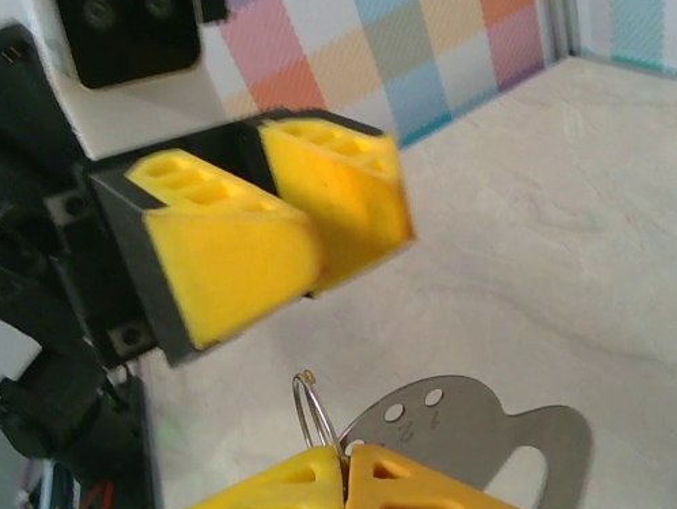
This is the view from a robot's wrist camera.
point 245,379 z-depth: 52.7 cm
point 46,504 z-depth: 48.7 cm
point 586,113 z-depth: 65.9 cm
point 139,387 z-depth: 55.2 cm
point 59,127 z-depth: 21.1 cm
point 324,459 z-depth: 8.2 cm
